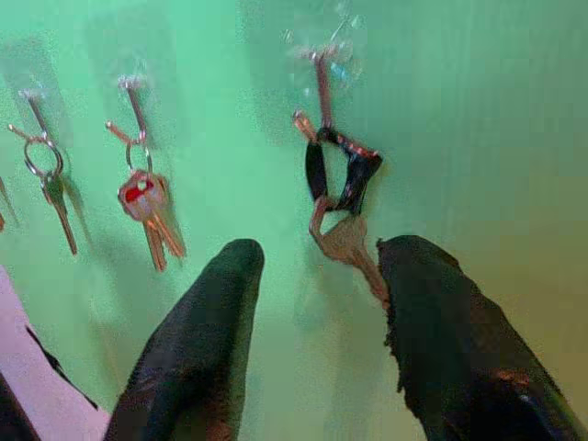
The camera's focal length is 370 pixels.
- Depth reading at pixel (117, 123)?
- About 0.180 m.
- Camera distance of pixel (152, 149)?
- 0.175 m.
- Please tell me whether pixel (300, 302) or pixel (143, 250) is farther from the camera.
- Probably pixel (143, 250).
- Does pixel (383, 19) lie beyond 0.24 m of the camera?
- no
- what depth is pixel (467, 15) at
- 0.094 m from the camera.
- how far away is pixel (535, 32) from the camera in this shot
- Pixel (535, 32) sits about 0.089 m away.
